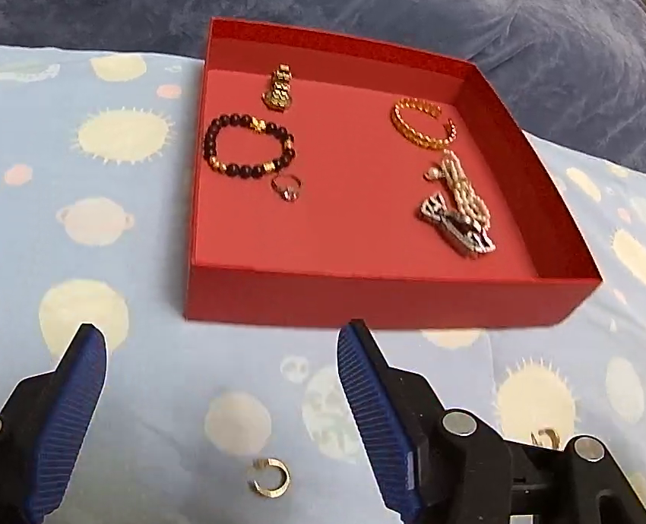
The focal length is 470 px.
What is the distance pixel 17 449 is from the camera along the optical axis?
6.5 centimetres

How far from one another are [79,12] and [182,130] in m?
0.568

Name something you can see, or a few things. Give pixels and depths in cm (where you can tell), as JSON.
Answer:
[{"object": "gold open ring", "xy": [269, 478]}, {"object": "gold bangle", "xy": [423, 121]}, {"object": "red tray", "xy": [381, 295], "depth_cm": 22.1}, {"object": "silver watch", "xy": [457, 229], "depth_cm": 30.4}, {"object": "dark bead bracelet", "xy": [248, 146]}]

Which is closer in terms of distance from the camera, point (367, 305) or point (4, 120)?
point (367, 305)

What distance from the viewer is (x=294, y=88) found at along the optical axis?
1.216 ft

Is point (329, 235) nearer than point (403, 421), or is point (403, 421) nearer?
point (403, 421)

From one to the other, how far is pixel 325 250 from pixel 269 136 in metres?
0.103

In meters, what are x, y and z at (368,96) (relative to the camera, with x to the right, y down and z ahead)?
(0.043, -0.142, 0.393)

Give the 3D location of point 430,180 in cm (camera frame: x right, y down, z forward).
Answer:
(8.1, -5.8, 34.1)

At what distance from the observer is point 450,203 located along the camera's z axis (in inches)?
13.07

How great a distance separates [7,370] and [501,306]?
0.254 m

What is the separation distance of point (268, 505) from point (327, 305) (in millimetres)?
96

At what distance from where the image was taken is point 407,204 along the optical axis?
1.049ft

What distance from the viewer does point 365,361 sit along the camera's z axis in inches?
4.23

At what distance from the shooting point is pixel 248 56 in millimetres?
356

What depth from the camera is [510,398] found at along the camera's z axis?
24.9 centimetres

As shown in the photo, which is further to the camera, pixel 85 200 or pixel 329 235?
pixel 329 235

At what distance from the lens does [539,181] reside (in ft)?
1.028
